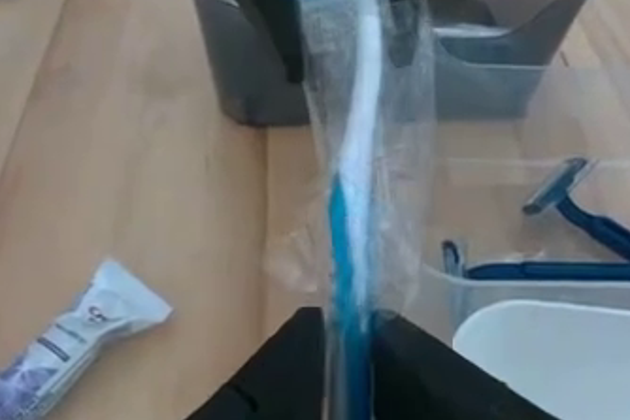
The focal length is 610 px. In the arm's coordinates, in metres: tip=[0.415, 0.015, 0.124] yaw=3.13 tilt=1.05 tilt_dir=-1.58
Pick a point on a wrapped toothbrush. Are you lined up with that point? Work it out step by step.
Wrapped toothbrush: pixel (336, 168)
Where the gripper would land if lowered vertically: (357, 332)
Gap right in the picture ≈ -0.003 m
Gap up in the picture ≈ 0.022 m
Picture right, in the arm's axes = (cos(yaw), sin(yaw)) = (cos(3.13), sin(3.13)) = (-1.000, 0.012)
Picture up, in the arm's axes = (-sin(yaw), cos(yaw)) = (-0.012, -1.000)
Move = gap right · picture right + gap up · picture up = -0.003 · (-1.000, 0.012) + 0.022 · (-0.012, -1.000) = (0.003, -0.022) m
Target = tip + move = (0.415, 0.015) + (0.003, -0.022) = (0.418, -0.007) m
Length of the move = √(0.003² + (-0.022)²) = 0.022 m
Lined up (within 0.02 m)? 0.022 ≥ 0.02, so no
